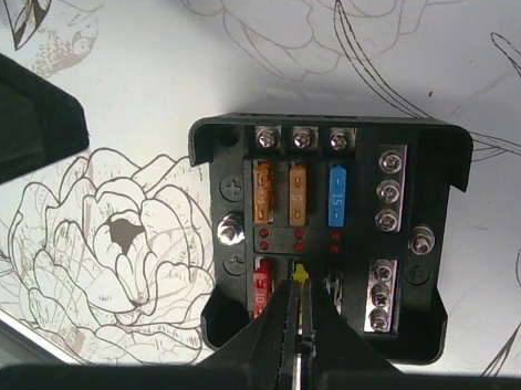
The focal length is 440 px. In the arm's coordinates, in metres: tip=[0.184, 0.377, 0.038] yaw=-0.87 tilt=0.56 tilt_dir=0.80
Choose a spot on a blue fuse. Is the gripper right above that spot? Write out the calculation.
Blue fuse: pixel (337, 174)
Going straight down, the gripper lands at: (297, 253)
Error right in the image ≈ 0.016 m
Error up in the image ≈ 0.039 m
Image right, in the arm's axes = (cos(yaw), sin(yaw)) = (cos(-0.87), sin(-0.87)) = (0.645, -0.764)
Image up, in the arm's axes = (-sin(yaw), cos(yaw)) = (0.764, 0.645)
Move = error right · image right + error up · image up = 0.016 · (0.645, -0.764) + 0.039 · (0.764, 0.645) = (0.040, 0.013) m
Goal = tip + move = (0.184, 0.377) + (0.040, 0.013) = (0.224, 0.390) m
Length of the move = √(0.040² + 0.013²) = 0.042 m
Lined up (within 0.02 m)? 0.042 ≥ 0.02, so no
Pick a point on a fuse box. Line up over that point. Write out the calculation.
Fuse box: pixel (330, 199)
Going straight down, the gripper lands at: (297, 253)
Error right in the image ≈ 0.014 m
Error up in the image ≈ 0.030 m
Image right, in the arm's axes = (cos(yaw), sin(yaw)) = (cos(-0.87), sin(-0.87)) = (0.645, -0.764)
Image up, in the arm's axes = (-sin(yaw), cos(yaw)) = (0.764, 0.645)
Move = error right · image right + error up · image up = 0.014 · (0.645, -0.764) + 0.030 · (0.764, 0.645) = (0.032, 0.009) m
Goal = tip + move = (0.184, 0.377) + (0.032, 0.009) = (0.216, 0.386) m
Length of the move = √(0.032² + 0.009²) = 0.033 m
Lined up before moving (within 0.02 m)? 0.033 ≥ 0.02, so no
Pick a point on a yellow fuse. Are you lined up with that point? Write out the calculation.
Yellow fuse: pixel (298, 174)
Going straight down, the gripper lands at: (297, 253)
Error right in the image ≈ 0.003 m
Error up in the image ≈ 0.038 m
Image right, in the arm's axes = (cos(yaw), sin(yaw)) = (cos(-0.87), sin(-0.87)) = (0.645, -0.764)
Image up, in the arm's axes = (-sin(yaw), cos(yaw)) = (0.764, 0.645)
Move = error right · image right + error up · image up = 0.003 · (0.645, -0.764) + 0.038 · (0.764, 0.645) = (0.031, 0.022) m
Goal = tip + move = (0.184, 0.377) + (0.031, 0.022) = (0.215, 0.399) m
Length of the move = √(0.031² + 0.022²) = 0.038 m
Lined up (within 0.02 m)? 0.038 ≥ 0.02, so no
